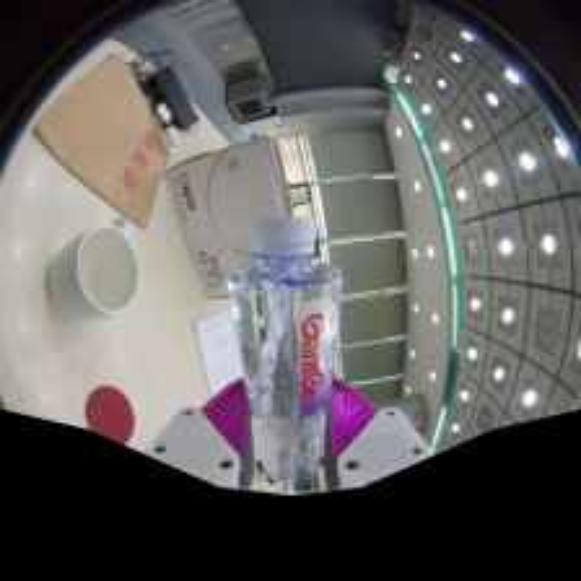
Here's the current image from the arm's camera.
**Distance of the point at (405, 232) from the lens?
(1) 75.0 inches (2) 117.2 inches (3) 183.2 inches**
3

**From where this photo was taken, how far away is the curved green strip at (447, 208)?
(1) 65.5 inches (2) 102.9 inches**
2

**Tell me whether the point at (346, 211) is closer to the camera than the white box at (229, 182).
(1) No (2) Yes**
1

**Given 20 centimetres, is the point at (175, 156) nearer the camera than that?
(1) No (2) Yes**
1

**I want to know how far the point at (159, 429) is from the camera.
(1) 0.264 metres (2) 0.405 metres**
1

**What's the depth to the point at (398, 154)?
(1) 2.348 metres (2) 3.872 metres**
2

